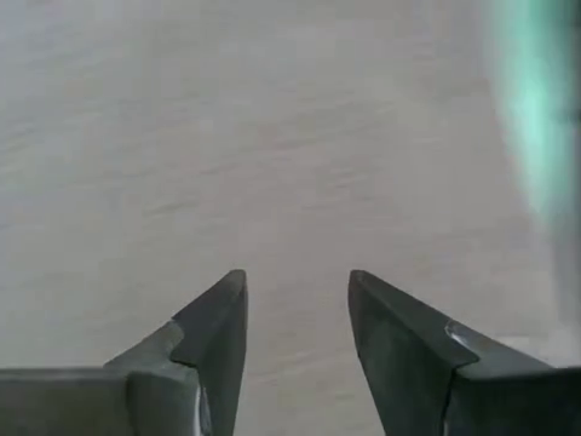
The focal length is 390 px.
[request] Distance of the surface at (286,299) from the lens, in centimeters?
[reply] Looks like 16.5 cm.
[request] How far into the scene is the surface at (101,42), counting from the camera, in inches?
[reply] About 6.6 in from the camera.
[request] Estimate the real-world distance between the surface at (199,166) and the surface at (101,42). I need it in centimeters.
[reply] Straight line: 7.1 cm.
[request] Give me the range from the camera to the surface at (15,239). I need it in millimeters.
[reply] The depth is 150 mm.
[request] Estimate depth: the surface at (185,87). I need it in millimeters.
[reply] It's about 171 mm away.
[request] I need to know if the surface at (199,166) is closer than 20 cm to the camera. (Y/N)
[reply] Y
